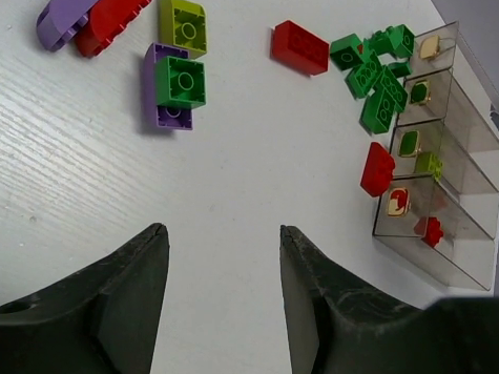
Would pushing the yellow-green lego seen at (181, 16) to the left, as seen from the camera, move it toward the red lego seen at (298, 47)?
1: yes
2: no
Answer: 2: no
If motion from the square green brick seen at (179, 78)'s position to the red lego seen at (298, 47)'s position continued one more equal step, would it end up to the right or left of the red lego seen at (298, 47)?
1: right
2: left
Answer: 1: right
